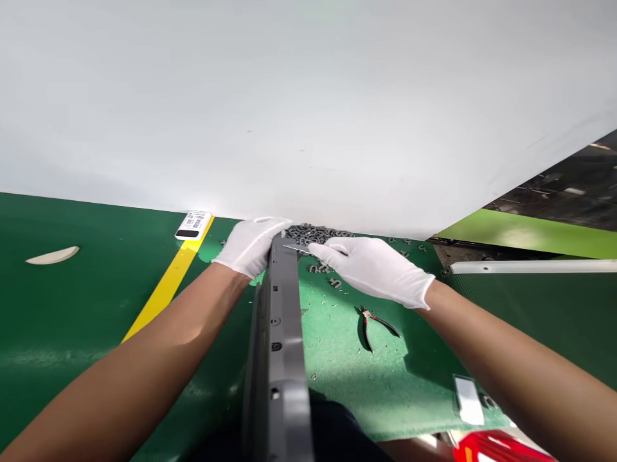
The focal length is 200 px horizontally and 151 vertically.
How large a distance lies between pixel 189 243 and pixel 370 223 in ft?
2.138

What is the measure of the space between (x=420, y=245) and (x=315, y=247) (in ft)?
2.557

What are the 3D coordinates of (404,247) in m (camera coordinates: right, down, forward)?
(0.415, 0.094, 0.860)

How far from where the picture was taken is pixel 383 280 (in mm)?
201

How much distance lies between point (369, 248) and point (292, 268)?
10.5 centimetres

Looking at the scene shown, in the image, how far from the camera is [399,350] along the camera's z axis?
570 millimetres

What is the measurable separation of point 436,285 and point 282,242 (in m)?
0.194

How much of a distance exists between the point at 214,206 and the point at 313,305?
530mm

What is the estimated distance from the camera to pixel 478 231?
138.7 centimetres

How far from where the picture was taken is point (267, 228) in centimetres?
28.3

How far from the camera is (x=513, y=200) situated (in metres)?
1.431

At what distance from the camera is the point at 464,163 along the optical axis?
1.784 feet

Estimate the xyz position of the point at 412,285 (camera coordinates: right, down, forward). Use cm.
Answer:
(10.1, 7.1, 19.1)

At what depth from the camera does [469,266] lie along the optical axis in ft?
2.182

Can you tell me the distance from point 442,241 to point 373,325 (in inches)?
58.93

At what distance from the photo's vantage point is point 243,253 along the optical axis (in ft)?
0.866

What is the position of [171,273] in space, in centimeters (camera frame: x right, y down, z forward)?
(-38.6, 16.3, 60.7)

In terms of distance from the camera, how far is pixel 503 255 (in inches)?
91.37
